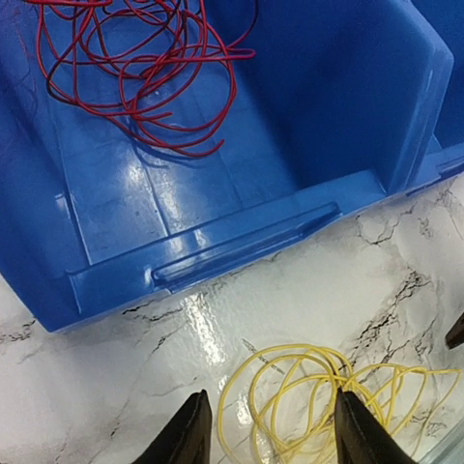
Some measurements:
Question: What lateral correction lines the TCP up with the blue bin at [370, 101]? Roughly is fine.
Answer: My estimate is 4 centimetres right.

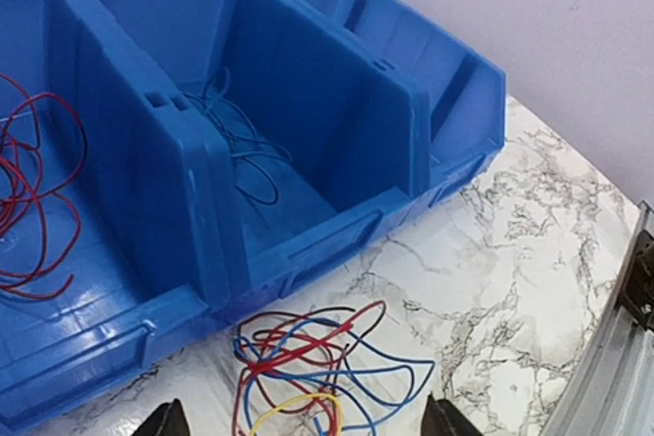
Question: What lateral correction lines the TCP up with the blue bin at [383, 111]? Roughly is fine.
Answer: My estimate is 5 centimetres right.

